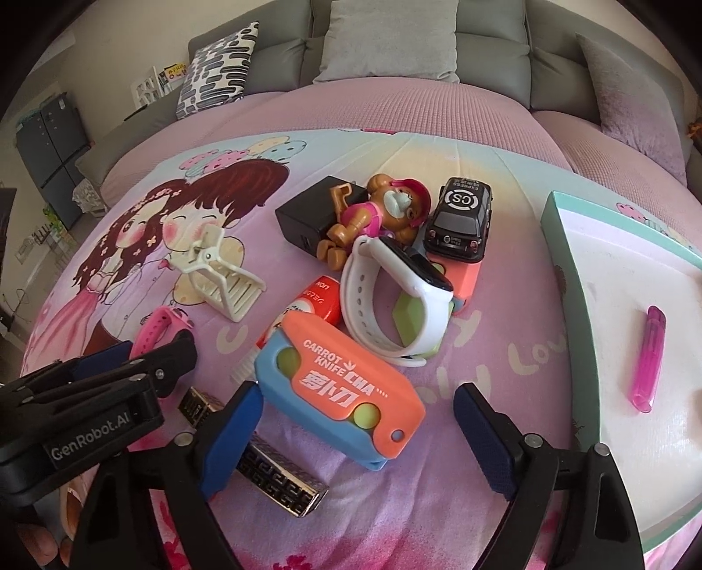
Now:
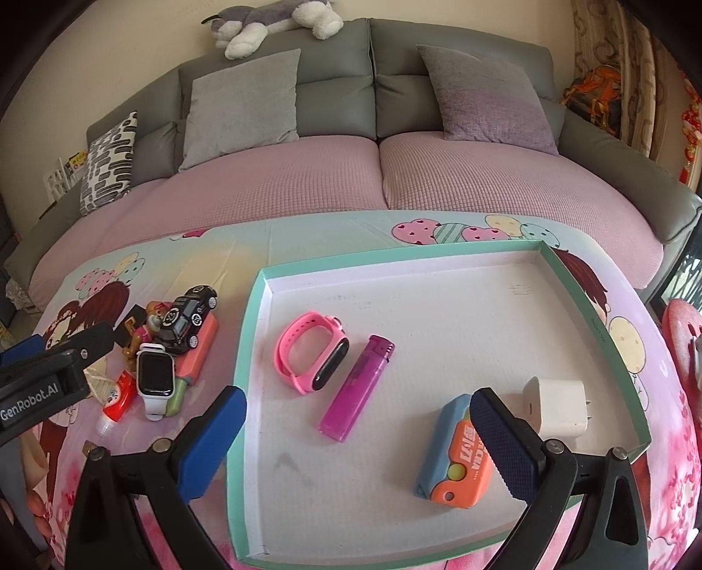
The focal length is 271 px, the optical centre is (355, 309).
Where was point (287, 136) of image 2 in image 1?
[447, 75]
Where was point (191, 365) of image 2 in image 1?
[472, 283]
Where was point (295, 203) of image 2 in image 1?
[498, 140]
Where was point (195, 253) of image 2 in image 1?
[398, 148]
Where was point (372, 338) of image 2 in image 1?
[652, 308]
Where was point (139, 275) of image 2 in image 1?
[301, 156]
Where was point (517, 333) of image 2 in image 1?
out of view
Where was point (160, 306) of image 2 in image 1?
[400, 184]
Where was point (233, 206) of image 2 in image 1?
[419, 119]
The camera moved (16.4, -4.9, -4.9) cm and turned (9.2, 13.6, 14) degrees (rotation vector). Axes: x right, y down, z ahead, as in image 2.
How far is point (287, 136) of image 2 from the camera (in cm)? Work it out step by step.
Match in image 1: (447, 75)
Lens distortion: too large to triangulate
Depth by eye ≈ 63.7 cm
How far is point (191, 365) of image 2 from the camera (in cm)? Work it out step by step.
Match in image 1: (472, 283)
Lens distortion: too large to triangulate
Depth by eye ≈ 19.2 cm
